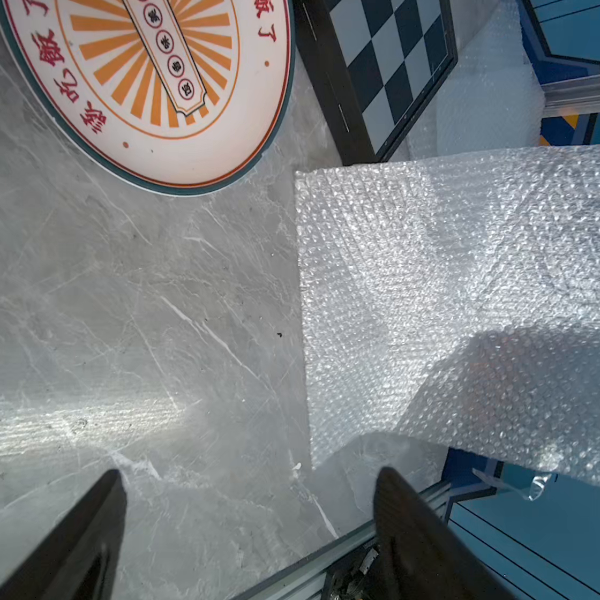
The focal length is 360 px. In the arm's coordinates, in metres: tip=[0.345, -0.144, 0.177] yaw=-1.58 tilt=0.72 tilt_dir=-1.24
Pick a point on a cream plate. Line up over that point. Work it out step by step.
Cream plate: pixel (155, 56)
Spot straight below the gripper: (81, 322)
Error right in the image: about 0.055 m
Error up in the image: about 0.143 m
Image right, in the arm's axes = (cos(yaw), sin(yaw)) = (cos(-1.58), sin(-1.58)) = (-0.009, -1.000)
Image up, in the arm's axes = (-sin(yaw), cos(yaw)) = (1.000, -0.009)
Move = error right * image right + error up * image up = 0.055 * (-0.009, -1.000) + 0.143 * (1.000, -0.009) = (0.143, -0.056) m
New position = tip + move = (0.345, -0.144) + (0.143, -0.056) = (0.488, -0.200) m
Length of the move = sqrt(0.143^2 + (-0.056)^2) = 0.154 m
Lined up before moving (within 0.02 m)? 0.154 >= 0.02, so no
